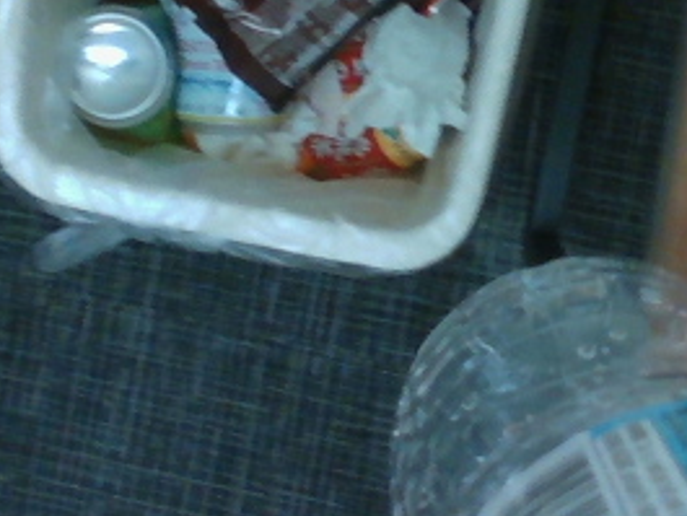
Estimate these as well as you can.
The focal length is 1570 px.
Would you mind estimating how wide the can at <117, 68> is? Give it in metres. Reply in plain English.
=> To fit around the can at <117, 68>, the fingers should spread 0.050 m.
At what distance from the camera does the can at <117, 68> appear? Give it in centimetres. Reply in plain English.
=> The can at <117, 68> lies at roughly 70.4 cm from the camera.
